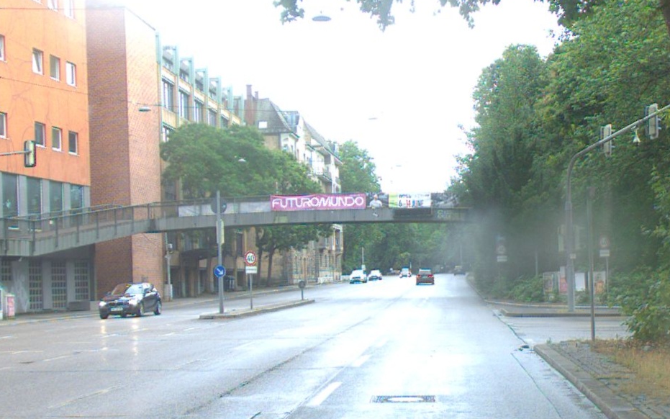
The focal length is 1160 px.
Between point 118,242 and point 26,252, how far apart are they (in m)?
20.5

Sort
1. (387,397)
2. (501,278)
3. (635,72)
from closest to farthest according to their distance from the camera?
(387,397) → (635,72) → (501,278)

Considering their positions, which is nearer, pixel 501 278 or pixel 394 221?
pixel 501 278

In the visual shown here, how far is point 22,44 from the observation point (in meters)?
66.9

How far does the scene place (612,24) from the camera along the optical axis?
55.5 meters

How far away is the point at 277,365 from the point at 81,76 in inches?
2215

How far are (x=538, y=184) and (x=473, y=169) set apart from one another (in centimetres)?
884

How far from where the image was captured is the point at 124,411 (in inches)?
544

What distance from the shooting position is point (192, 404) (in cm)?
1429

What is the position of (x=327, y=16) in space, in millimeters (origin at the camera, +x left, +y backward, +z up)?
(169, -33449, 5205)

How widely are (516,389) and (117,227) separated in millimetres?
56478

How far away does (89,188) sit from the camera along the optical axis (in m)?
74.1

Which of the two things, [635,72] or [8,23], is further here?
[8,23]

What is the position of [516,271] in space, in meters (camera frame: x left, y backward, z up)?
(-9.69, -61.64, -3.18)

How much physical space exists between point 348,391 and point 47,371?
23.8 ft

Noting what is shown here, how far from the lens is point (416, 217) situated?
74.7 metres

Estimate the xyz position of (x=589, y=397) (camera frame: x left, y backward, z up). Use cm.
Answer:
(-308, -1385, -217)

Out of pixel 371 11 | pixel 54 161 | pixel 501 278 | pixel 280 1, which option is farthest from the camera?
pixel 54 161

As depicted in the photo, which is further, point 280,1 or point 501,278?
point 501,278

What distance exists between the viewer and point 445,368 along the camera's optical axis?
62.5ft

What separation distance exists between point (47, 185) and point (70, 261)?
4.92 meters

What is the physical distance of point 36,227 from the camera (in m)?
59.9

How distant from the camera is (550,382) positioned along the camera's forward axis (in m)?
16.0
